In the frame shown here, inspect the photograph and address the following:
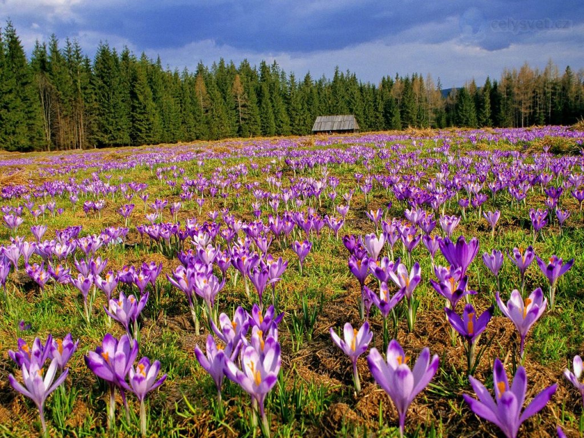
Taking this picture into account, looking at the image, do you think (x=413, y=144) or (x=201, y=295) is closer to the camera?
(x=201, y=295)

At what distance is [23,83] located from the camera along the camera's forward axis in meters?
47.3

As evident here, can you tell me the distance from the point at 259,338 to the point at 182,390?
637 millimetres

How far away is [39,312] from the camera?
288 centimetres

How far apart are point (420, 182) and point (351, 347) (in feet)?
21.4

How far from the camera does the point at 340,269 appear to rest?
3.50m

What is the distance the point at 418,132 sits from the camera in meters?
22.5

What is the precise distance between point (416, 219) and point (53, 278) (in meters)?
3.31

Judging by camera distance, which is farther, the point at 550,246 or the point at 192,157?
the point at 192,157

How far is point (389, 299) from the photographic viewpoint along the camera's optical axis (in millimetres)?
2154

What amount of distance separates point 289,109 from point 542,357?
7568 cm

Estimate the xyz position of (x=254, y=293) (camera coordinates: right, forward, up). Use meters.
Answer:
(-0.31, 3.02, -0.61)

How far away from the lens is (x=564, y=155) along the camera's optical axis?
9695 mm

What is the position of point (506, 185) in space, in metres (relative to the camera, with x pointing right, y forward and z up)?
(3.21, 5.56, 0.50)

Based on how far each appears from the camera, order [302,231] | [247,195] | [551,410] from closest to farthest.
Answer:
[551,410], [302,231], [247,195]

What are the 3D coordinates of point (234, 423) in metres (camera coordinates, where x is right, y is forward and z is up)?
(-0.25, 1.64, -0.90)

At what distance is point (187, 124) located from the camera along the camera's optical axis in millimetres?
60188

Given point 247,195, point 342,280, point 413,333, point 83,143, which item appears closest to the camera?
point 413,333

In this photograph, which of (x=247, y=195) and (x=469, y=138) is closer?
(x=247, y=195)

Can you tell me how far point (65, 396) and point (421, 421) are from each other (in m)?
1.63

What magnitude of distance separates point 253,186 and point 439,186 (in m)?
3.63

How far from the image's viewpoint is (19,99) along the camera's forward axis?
4416cm

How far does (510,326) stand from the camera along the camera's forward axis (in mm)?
2207
